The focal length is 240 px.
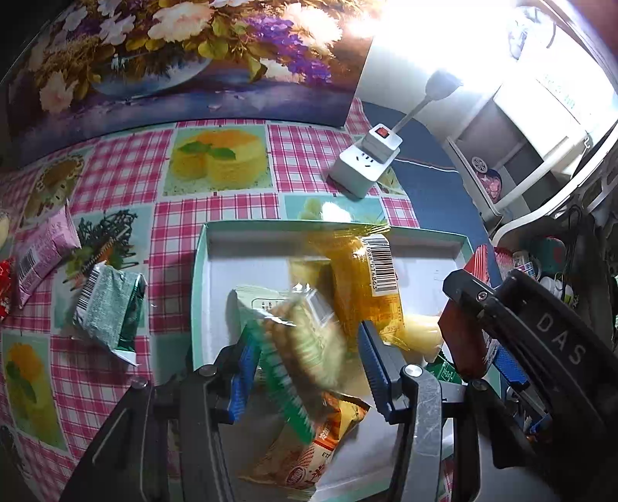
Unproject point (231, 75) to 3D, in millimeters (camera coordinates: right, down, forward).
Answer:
(-92, -230, 207)

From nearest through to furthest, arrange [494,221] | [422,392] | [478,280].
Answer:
[422,392]
[478,280]
[494,221]

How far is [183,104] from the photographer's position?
0.218 metres

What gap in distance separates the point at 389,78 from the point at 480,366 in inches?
18.73

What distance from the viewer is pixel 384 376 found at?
0.251 ft

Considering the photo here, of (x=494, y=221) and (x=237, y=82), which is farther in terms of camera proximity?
(x=494, y=221)

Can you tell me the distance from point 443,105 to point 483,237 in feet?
1.045

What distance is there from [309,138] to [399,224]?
15.7 centimetres

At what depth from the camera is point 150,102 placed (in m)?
0.196

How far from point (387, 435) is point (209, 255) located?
0.219 m

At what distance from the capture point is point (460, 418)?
57 mm

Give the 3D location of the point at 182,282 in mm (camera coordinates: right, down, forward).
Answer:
(-100, 14, 171)

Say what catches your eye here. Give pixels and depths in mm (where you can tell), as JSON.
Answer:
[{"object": "orange packet", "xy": [317, 455], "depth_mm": 108}, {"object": "grey-green packet", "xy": [108, 308], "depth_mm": 122}, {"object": "pink packet", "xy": [42, 250]}, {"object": "lamp", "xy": [366, 166], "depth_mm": 235}, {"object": "flower painting", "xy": [173, 57]}, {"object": "orange-yellow packet", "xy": [362, 286], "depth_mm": 162}]

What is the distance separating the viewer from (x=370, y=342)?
0.097 m

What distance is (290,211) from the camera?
8.75 inches

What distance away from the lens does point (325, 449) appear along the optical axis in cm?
11.1

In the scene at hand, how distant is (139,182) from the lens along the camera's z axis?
190 mm

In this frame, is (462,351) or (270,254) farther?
(270,254)
